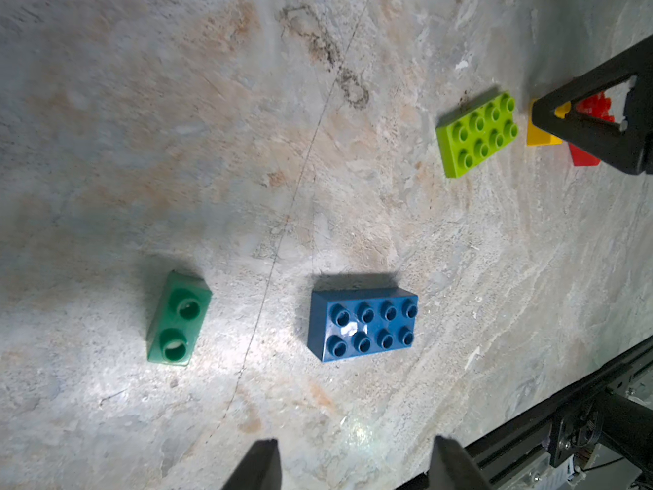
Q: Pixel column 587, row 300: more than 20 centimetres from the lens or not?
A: yes
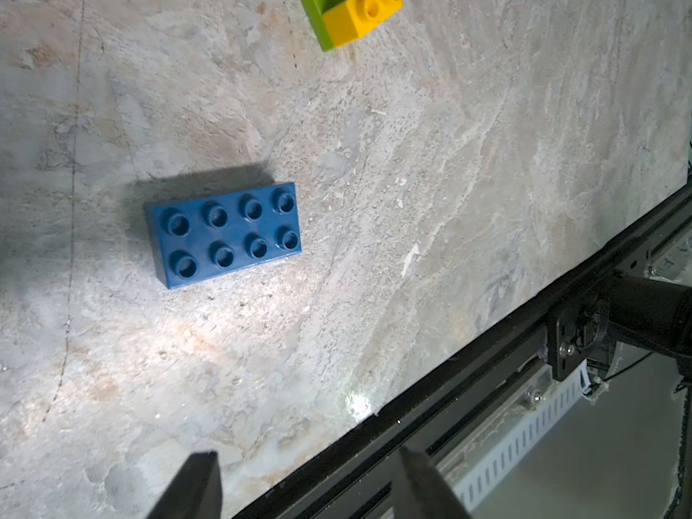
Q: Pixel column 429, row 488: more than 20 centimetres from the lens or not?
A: no
